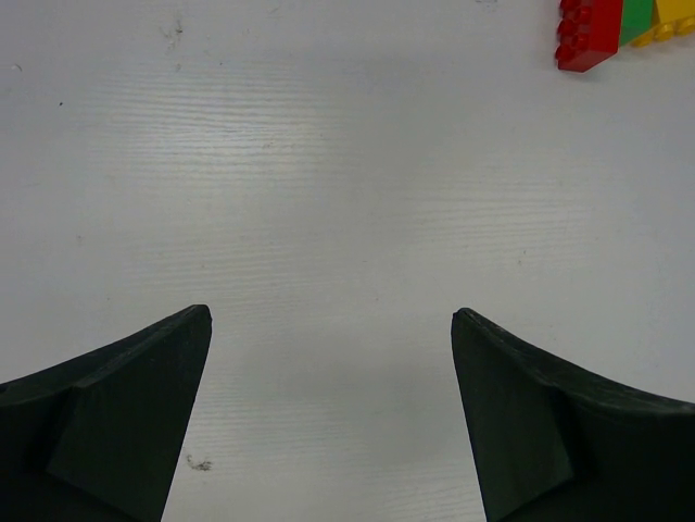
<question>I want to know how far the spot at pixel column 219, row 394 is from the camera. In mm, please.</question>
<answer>Looks like 271 mm.</answer>
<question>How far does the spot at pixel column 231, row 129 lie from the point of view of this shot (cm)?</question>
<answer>26.1 cm.</answer>
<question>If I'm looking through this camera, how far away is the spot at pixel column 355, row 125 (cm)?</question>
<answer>I'd estimate 26.9 cm.</answer>
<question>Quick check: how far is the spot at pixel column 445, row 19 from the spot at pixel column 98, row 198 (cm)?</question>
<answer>It's about 24.5 cm.</answer>
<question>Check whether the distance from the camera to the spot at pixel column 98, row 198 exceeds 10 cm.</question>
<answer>yes</answer>
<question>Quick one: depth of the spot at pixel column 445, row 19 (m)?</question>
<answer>It's roughly 0.270 m from the lens.</answer>
